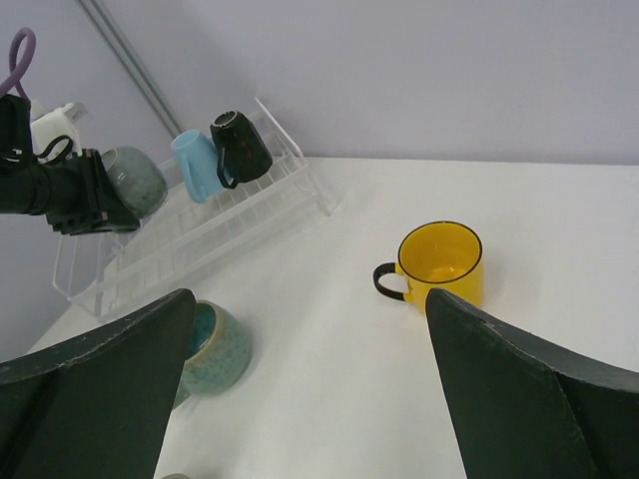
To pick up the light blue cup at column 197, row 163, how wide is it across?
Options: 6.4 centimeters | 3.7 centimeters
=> 6.4 centimeters
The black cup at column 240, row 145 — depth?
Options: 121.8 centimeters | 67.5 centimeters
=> 67.5 centimeters
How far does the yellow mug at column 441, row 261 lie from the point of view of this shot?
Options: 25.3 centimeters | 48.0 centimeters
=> 48.0 centimeters
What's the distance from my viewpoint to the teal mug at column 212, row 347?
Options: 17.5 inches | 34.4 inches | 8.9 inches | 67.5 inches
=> 17.5 inches
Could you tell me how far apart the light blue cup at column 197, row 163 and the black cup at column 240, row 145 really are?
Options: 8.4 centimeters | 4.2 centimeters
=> 8.4 centimeters
